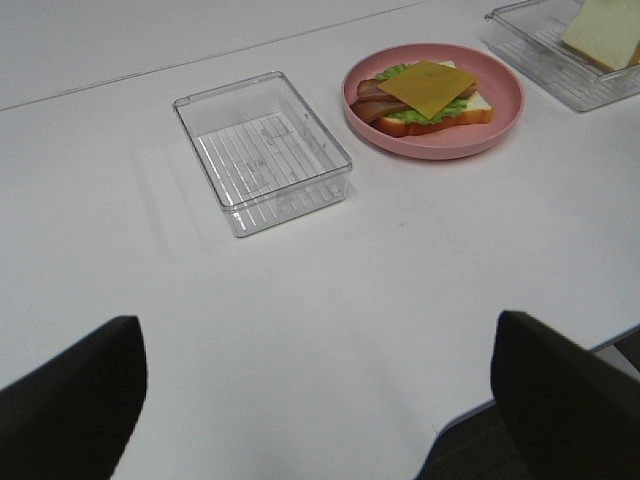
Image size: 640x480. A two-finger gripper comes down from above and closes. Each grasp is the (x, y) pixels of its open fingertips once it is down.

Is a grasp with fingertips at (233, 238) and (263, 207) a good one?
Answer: No

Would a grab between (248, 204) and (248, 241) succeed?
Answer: Yes

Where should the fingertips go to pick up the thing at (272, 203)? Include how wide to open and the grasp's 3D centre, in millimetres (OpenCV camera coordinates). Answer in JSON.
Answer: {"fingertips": [[280, 125], [319, 110]], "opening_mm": 52, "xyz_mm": [-20, -116, 571]}

